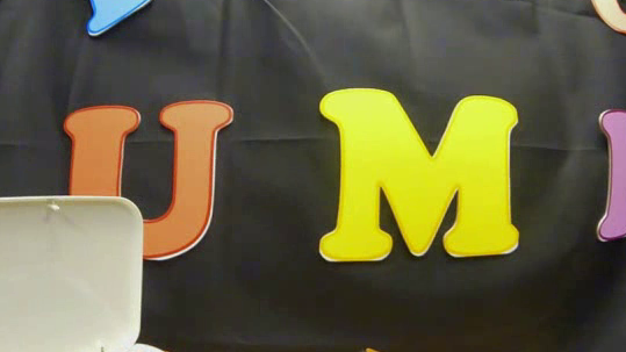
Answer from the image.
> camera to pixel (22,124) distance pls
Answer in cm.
53.6cm
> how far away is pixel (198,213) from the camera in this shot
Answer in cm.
54.6cm
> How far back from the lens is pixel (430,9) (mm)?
622mm
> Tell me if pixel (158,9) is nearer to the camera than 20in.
no
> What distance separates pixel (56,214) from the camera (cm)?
25.4cm
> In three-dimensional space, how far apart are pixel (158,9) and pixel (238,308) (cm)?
62.9cm
